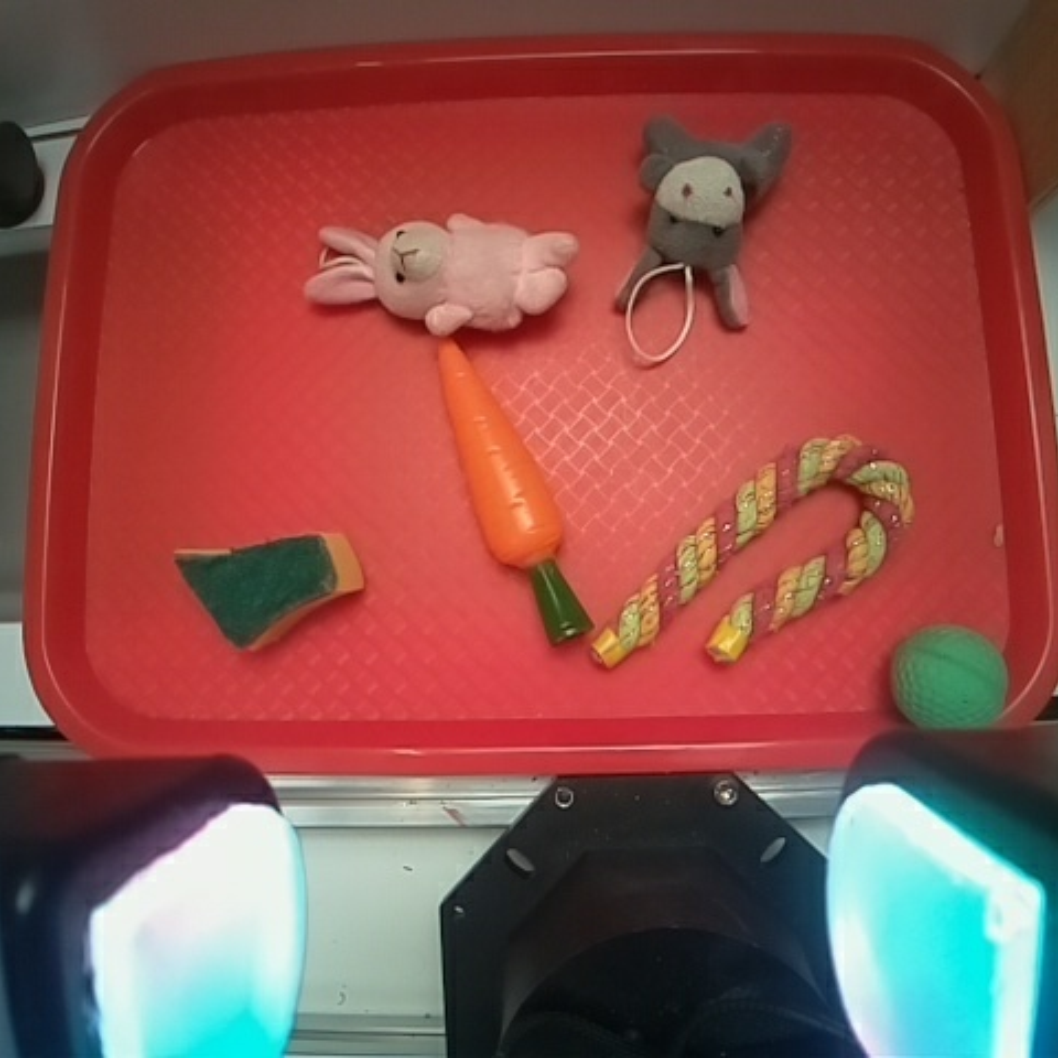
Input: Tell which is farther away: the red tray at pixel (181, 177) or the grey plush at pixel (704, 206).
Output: I think the red tray.
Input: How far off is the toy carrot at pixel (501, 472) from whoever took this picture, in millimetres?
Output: The toy carrot at pixel (501, 472) sits about 279 millimetres away.
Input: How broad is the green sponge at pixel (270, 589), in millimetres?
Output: My estimate is 37 millimetres.
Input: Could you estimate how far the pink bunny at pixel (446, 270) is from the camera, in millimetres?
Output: Close to 280 millimetres.
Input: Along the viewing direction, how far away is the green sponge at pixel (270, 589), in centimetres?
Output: The green sponge at pixel (270, 589) sits about 27.0 centimetres away.
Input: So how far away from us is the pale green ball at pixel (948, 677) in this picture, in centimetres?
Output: About 26.2 centimetres.
